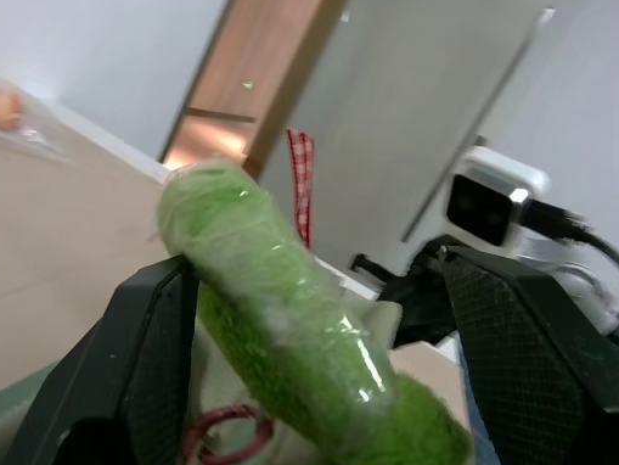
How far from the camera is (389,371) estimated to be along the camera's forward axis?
8.3 centimetres

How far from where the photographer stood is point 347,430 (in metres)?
0.077

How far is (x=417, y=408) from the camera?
8.2 centimetres

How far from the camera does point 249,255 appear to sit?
0.285ft

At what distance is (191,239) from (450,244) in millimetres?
222

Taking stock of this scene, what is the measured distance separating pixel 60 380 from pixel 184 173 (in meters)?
0.048

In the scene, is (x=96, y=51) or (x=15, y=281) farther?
(x=96, y=51)

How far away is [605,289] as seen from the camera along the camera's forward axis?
32.4 centimetres

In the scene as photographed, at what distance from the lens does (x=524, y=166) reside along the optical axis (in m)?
0.263

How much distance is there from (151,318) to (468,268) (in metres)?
0.055

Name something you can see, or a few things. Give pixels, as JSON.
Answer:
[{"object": "pinkish metal ring", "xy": [225, 437]}]

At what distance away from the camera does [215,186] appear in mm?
93

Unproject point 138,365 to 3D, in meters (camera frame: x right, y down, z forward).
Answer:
(-0.022, 0.017, 0.061)

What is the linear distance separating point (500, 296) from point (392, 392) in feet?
0.077

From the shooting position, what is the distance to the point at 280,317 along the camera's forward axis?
8.5cm

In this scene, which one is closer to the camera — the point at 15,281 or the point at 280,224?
the point at 280,224

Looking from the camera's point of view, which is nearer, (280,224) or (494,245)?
(280,224)

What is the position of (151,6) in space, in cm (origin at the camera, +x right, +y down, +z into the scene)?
(-29.4, -42.0, 87.8)
